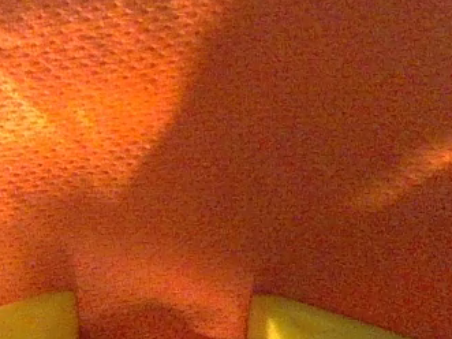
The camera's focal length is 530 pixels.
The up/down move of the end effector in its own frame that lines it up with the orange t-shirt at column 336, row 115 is 40 mm up.
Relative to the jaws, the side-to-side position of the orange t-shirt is 24 mm right.
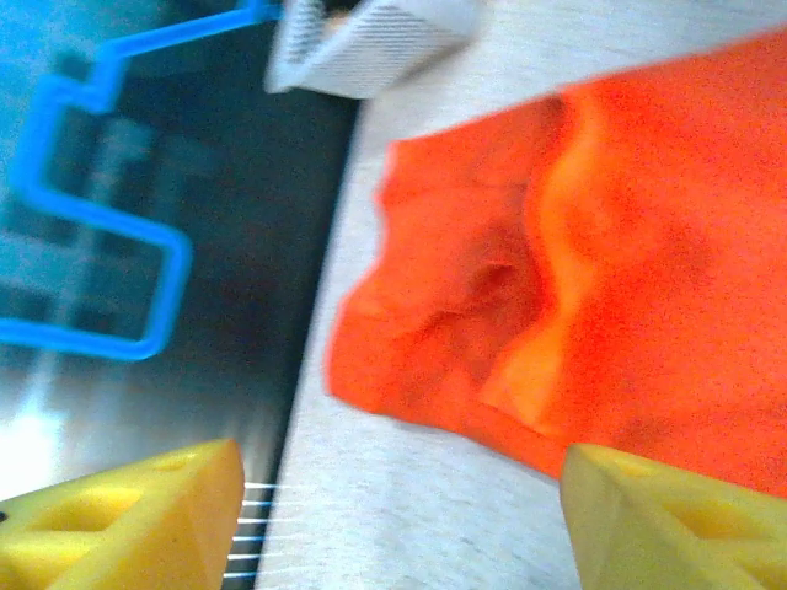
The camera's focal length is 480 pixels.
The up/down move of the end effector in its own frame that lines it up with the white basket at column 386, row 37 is 84 mm up.
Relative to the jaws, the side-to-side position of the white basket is 15 mm left.
